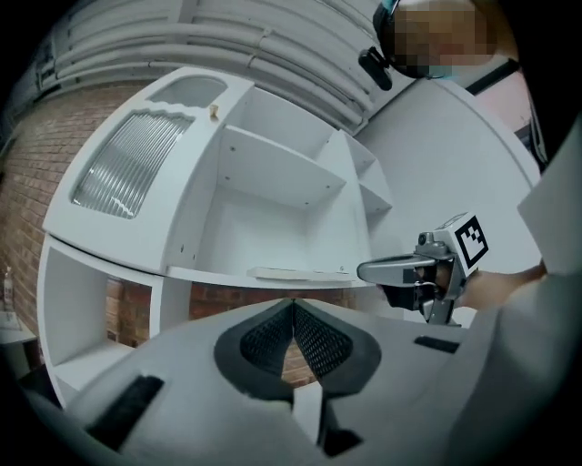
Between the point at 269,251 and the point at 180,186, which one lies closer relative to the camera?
the point at 180,186

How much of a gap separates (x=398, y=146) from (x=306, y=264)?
3.766 ft

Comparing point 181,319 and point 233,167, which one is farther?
point 233,167

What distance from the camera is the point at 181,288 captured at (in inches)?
9.07

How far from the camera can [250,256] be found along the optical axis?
441 millimetres

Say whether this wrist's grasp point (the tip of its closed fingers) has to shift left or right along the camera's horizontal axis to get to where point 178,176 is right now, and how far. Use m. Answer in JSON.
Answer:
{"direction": "left", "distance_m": 0.182}

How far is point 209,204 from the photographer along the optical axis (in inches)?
15.60

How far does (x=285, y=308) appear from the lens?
94 mm

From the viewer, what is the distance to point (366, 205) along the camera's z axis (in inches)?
20.95

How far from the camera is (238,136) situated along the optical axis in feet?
0.901

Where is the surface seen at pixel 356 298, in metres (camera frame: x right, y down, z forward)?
(0.327, 0.333, 0.615)

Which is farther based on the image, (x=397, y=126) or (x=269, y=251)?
(x=397, y=126)

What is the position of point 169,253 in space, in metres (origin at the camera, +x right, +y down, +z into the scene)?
(-0.170, 0.029, 0.153)

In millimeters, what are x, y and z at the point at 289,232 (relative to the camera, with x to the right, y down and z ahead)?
(-9, -1, 538)

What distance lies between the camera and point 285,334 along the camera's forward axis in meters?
0.094

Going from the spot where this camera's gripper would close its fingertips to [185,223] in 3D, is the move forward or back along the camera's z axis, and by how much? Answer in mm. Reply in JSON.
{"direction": "forward", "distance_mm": 98}

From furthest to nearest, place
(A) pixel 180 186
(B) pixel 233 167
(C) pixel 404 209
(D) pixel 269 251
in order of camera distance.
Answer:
(C) pixel 404 209
(D) pixel 269 251
(B) pixel 233 167
(A) pixel 180 186

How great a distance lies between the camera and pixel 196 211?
0.874ft

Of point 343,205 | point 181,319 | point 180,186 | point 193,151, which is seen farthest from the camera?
point 343,205

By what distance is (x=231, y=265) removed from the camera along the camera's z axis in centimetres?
40.4

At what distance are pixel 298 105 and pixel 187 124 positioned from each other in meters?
1.143

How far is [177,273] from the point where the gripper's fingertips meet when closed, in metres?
0.172

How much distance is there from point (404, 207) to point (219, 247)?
41.41 inches

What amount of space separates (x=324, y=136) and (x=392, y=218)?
48.8 centimetres

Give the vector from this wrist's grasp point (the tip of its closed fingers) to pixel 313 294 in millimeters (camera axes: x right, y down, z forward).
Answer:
(88, 222, 470)

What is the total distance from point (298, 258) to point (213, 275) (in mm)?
374

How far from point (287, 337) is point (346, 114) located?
1.418 meters
